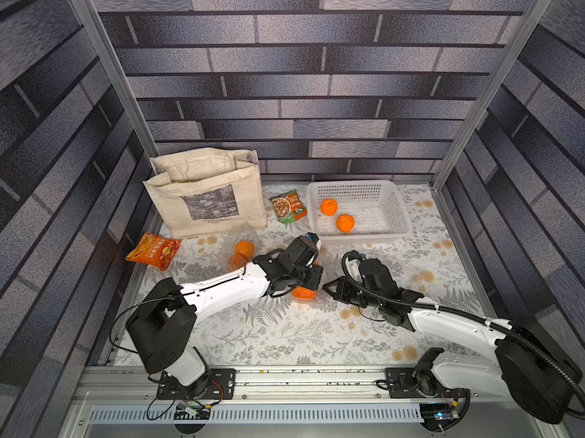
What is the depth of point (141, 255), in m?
0.962
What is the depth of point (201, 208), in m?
0.966
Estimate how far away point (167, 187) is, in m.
0.851
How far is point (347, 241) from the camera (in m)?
1.081
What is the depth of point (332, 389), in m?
0.754
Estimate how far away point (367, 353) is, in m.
0.809
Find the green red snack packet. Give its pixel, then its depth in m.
(288, 208), 1.139 m
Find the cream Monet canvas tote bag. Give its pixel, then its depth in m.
(206, 190), 0.875 m
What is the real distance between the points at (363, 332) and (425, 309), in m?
0.312
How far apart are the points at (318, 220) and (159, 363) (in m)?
0.767
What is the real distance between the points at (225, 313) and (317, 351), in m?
0.300
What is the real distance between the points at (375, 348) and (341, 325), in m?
0.108
